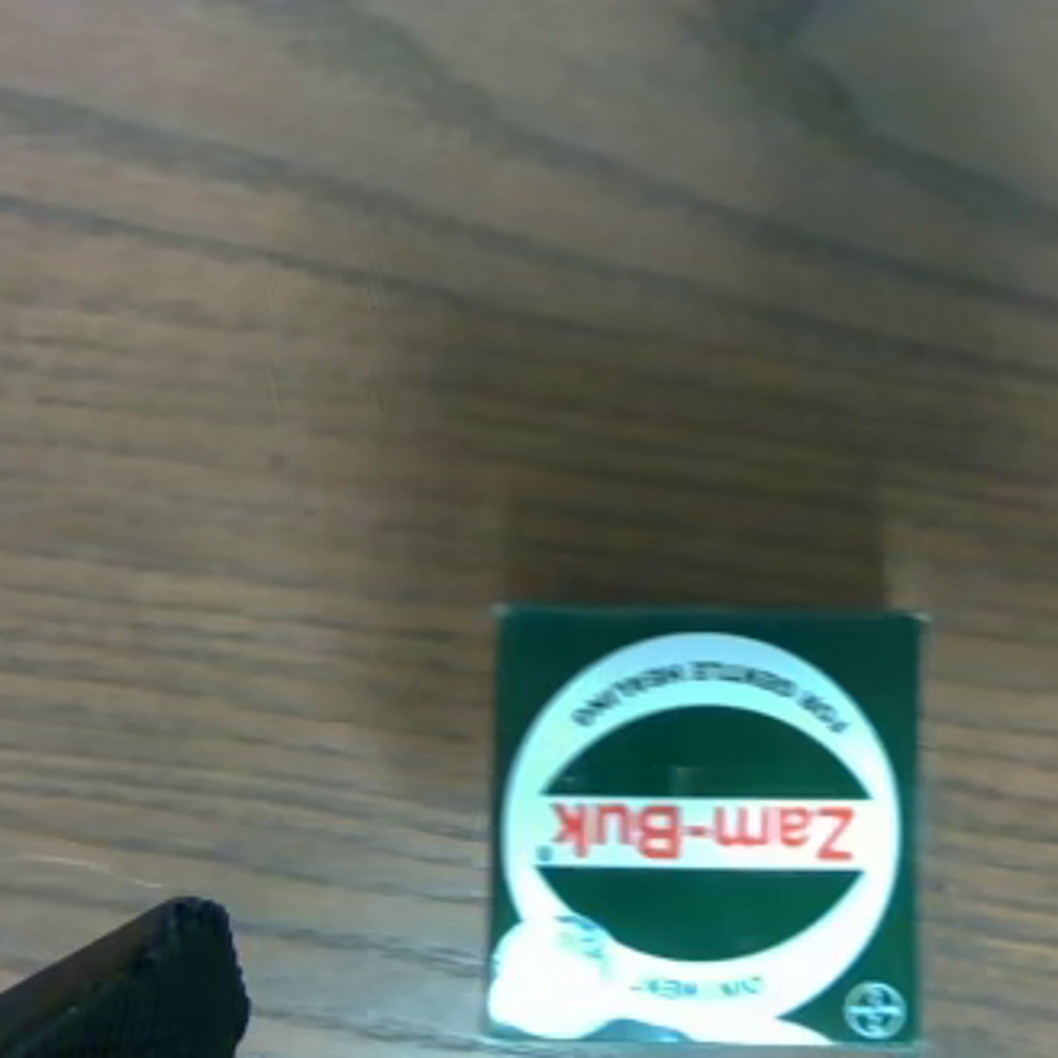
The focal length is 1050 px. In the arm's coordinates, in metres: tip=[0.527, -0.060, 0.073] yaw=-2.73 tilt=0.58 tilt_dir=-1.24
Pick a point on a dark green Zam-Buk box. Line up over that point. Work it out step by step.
Dark green Zam-Buk box: at (701, 872)
Where the gripper would land: (660, 869)
Offset right in the image ~ 0.005 m
Offset up in the image ~ 0.000 m
Image right, in the arm's axes = (cos(yaw), sin(yaw)) = (cos(-2.73), sin(-2.73)) = (-0.916, -0.400)
Image up, in the arm's axes = (-sin(yaw), cos(yaw)) = (0.400, -0.916)
Move = offset right * image right + offset up * image up = 0.005 * (-0.916, -0.400) + 0.000 * (0.400, -0.916) = (-0.005, -0.002) m
New position = tip + move = (0.527, -0.060) + (-0.005, -0.002) = (0.522, -0.062) m
Distance to move = sqrt((-0.005)**2 + (-0.002)**2) = 0.005 m
Lined up before moving (within 0.02 m)? 0.005 < 0.02, so yes
